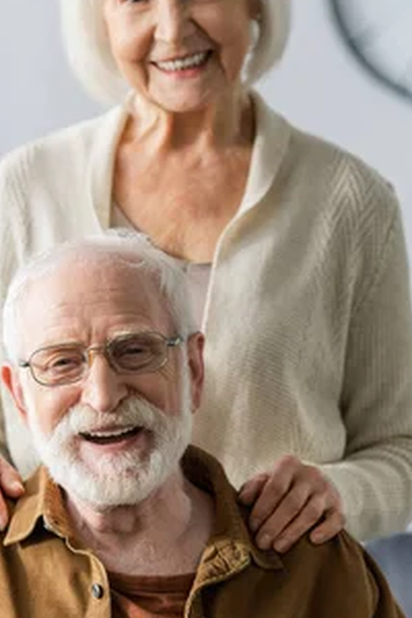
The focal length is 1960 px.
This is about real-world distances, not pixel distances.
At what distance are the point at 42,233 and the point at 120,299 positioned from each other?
0.30m

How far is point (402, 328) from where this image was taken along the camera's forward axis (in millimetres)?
2394

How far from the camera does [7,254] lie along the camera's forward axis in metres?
2.37

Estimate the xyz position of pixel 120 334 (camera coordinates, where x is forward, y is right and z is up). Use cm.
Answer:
(208, -9, -3)

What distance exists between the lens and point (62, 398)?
6.81 feet

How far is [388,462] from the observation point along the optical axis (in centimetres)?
235

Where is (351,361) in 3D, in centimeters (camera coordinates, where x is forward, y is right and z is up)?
(239, 18, -6)

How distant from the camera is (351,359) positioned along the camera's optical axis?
7.86 feet

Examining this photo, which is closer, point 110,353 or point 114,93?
point 110,353

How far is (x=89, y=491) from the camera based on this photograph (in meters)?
2.07

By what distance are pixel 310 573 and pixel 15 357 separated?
40 centimetres

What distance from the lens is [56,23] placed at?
13.8 ft

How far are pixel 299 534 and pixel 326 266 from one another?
1.20 feet

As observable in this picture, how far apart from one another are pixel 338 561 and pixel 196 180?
51 cm

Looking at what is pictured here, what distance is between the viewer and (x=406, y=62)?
13.9 feet

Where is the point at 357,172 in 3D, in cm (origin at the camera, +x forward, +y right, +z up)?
(240, 18, 17)

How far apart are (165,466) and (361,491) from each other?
299 mm

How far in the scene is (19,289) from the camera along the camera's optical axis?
2138mm

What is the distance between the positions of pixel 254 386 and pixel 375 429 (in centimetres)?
19
